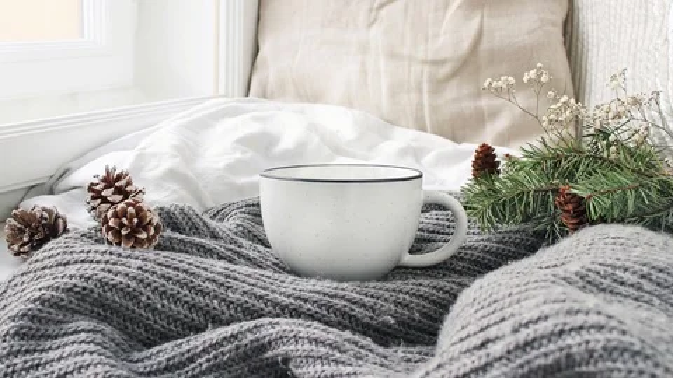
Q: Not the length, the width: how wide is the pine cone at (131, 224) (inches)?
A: Roughly 1.5 in.
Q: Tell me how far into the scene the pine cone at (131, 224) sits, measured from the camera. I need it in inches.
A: Roughly 34.5 in.
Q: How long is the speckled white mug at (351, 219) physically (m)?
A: Roughly 0.134 m.
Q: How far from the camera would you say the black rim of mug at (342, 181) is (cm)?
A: Roughly 87.2 cm.
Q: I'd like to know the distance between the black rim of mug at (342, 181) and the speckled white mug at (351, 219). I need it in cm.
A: Roughly 2.6 cm.
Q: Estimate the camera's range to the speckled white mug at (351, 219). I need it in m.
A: Roughly 0.877 m.
